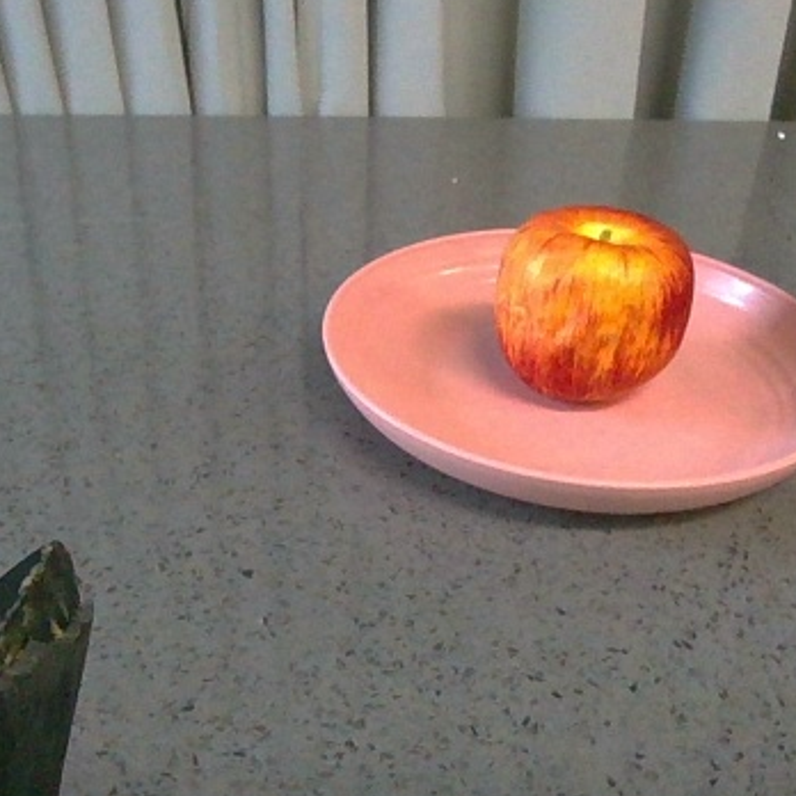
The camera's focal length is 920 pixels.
distance from camera to the plate at (753, 396): 13 inches
distance from camera to the apple at (595, 282): 12 inches
line length the plate at (753, 396) to the apple at (595, 282): 4 inches
the apple at (595, 282) width estimate: 3 inches
